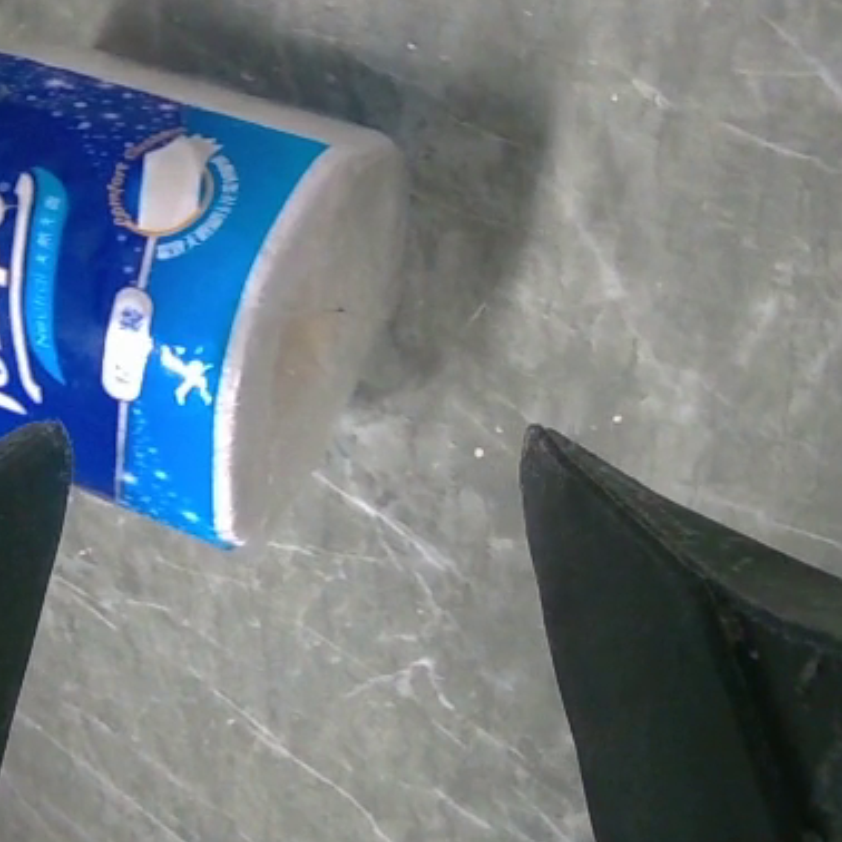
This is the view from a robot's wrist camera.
Along the approach axis only, how far from the fingertips to the blue-wrapped roll at [119, 324]? (Unit: mm) Answer: 36 mm.
Estimate how far the blue-wrapped roll at [119, 324] sits to the left or right of the gripper tips. (Unit: mm) Answer: Left: 44 mm.
